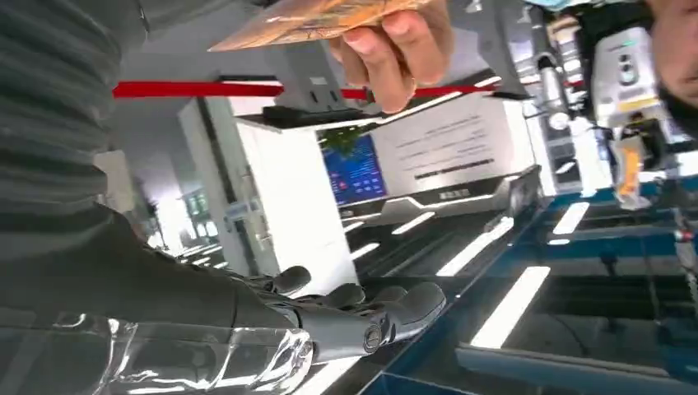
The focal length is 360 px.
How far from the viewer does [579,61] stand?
1707 mm

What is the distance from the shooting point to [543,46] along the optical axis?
5.881 feet

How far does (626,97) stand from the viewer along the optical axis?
5.267 feet

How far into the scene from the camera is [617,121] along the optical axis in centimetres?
167.9

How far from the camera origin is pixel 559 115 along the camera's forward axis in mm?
1807

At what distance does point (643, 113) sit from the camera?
1.630 meters

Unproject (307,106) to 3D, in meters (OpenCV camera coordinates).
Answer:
(-0.148, -0.332, 1.258)

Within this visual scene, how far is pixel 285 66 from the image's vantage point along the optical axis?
1.264m

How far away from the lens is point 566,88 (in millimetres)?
1783

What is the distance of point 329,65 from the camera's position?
1379mm
